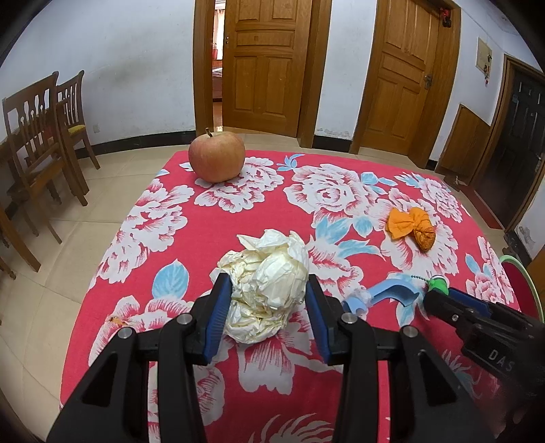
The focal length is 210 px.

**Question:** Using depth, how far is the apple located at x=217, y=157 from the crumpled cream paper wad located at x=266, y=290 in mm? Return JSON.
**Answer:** {"value_mm": 173}

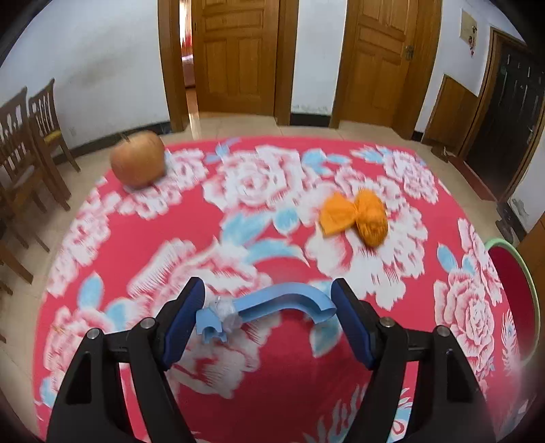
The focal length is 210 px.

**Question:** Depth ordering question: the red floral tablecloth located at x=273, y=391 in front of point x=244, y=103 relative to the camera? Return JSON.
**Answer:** {"value": true}

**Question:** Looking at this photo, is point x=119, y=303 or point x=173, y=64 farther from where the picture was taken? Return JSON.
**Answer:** {"value": "point x=173, y=64"}

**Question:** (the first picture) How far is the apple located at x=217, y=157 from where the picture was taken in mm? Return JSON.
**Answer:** {"value_mm": 222}

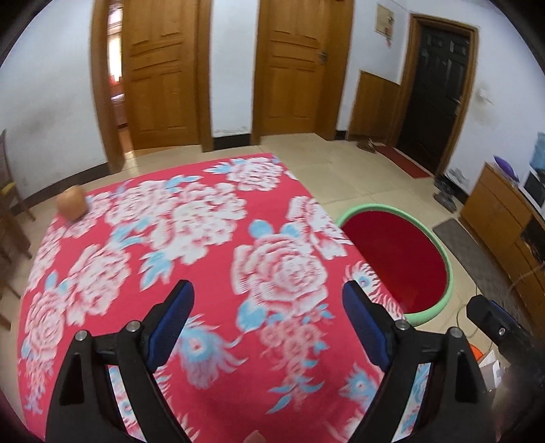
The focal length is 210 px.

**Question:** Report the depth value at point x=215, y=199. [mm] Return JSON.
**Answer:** {"value_mm": 337}

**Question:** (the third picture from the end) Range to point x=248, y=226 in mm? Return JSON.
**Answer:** {"value_mm": 205}

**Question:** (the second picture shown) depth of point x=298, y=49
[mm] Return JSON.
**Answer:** {"value_mm": 1102}

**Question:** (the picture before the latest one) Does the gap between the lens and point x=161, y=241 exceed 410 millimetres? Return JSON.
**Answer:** {"value": false}

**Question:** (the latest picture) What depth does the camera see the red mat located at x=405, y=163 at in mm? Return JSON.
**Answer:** {"value_mm": 2016}

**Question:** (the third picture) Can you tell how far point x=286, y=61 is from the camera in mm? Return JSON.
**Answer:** {"value_mm": 1566}

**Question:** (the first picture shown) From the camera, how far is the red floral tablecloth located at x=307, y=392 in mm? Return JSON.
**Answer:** {"value_mm": 100}

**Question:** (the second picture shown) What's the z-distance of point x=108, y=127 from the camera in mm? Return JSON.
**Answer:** {"value_mm": 1298}

